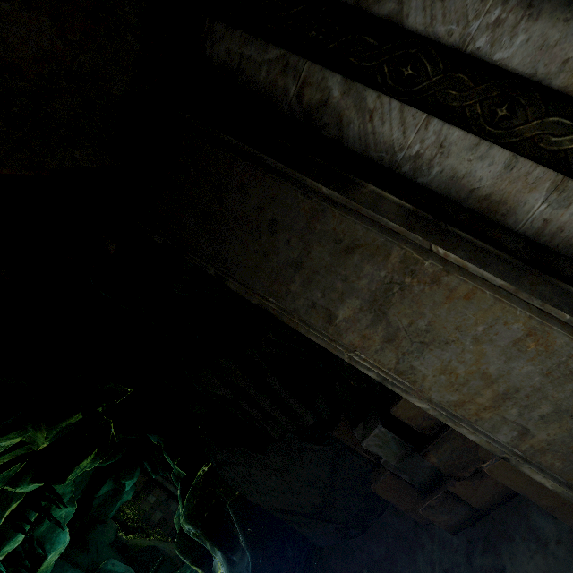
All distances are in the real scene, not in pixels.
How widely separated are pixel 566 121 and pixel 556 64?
17 centimetres

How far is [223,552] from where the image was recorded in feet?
30.7

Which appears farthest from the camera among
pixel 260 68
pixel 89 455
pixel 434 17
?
pixel 89 455

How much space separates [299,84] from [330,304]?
866 millimetres

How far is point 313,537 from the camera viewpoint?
463 cm

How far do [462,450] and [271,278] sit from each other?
7.15 feet

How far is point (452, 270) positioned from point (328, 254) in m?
0.45

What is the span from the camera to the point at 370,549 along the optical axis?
3844 millimetres

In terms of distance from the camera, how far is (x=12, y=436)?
29.5 ft

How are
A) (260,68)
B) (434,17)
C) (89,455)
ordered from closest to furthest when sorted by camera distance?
1. (434,17)
2. (260,68)
3. (89,455)

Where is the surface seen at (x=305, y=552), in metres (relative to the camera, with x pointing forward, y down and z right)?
(5.90, 5.49, 0.40)

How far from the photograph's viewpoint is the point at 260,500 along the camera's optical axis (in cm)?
467

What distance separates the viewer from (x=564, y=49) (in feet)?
2.71

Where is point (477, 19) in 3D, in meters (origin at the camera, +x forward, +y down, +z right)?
(0.87, -0.81, 0.58)

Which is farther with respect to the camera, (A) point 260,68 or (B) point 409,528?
(B) point 409,528

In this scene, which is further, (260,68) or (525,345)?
(260,68)

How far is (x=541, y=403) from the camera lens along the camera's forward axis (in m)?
1.03

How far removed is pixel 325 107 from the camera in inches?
42.9

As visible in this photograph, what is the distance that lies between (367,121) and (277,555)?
9.17 metres

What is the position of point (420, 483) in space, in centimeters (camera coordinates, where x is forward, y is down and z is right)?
(273, 188, 127)

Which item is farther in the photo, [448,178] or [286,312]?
[286,312]

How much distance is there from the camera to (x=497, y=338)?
3.32 ft

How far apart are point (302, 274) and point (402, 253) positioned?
0.40m
